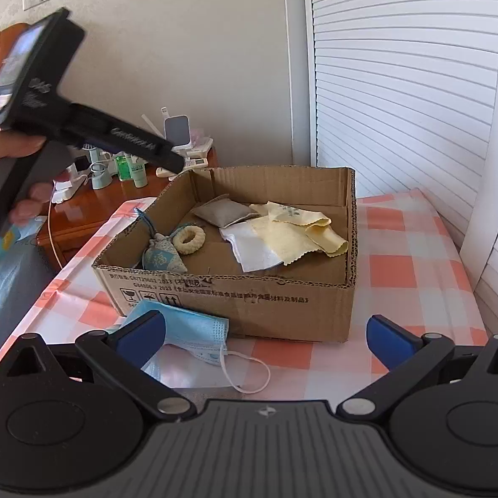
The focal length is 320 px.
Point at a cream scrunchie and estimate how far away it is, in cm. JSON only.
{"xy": [192, 234], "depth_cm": 40.2}
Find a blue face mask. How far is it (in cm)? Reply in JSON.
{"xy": [197, 332], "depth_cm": 26.5}
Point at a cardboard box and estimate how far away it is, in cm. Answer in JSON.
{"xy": [304, 298], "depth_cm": 24.6}
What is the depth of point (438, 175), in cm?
45.0
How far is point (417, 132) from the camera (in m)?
0.477
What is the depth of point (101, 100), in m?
0.827
